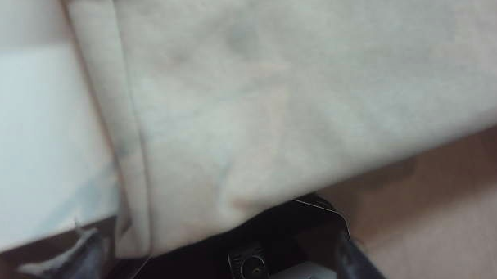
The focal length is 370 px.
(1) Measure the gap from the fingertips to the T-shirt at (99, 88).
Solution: About 64 mm
